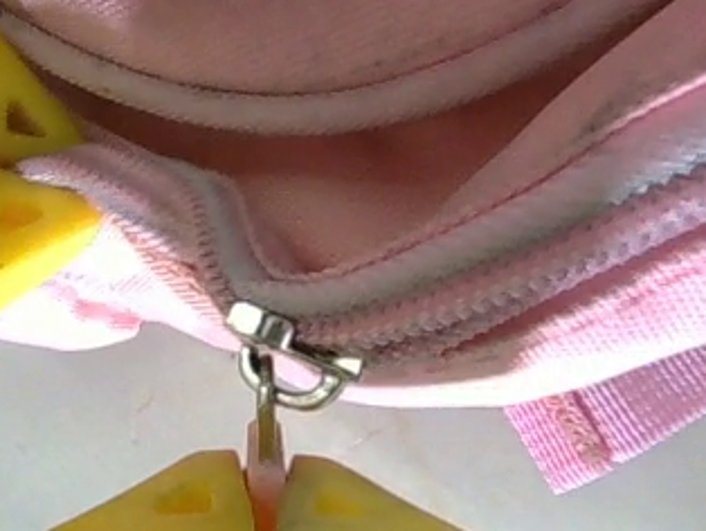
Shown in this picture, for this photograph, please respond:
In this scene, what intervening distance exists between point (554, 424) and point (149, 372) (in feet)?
0.326

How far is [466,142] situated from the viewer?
120mm

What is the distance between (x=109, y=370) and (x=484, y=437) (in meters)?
0.096

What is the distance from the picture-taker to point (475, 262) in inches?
3.64

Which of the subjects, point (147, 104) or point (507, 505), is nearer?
point (147, 104)

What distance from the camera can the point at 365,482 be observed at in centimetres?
8.8

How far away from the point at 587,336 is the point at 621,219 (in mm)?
16

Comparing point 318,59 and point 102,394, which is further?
point 102,394

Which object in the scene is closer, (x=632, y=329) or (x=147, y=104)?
(x=632, y=329)

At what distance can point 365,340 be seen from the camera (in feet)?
0.325

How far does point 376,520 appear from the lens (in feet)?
0.260

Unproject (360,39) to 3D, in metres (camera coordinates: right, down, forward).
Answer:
(0.001, -0.030, 0.116)

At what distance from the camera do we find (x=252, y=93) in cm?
12.0

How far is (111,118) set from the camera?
0.430 feet

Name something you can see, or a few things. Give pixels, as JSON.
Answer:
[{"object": "metal zipper slider", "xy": [293, 365]}]

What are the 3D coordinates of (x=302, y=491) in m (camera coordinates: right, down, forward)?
(-0.005, 0.021, 0.084)

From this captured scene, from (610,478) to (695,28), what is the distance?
0.086 meters

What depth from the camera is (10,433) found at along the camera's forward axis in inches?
9.25
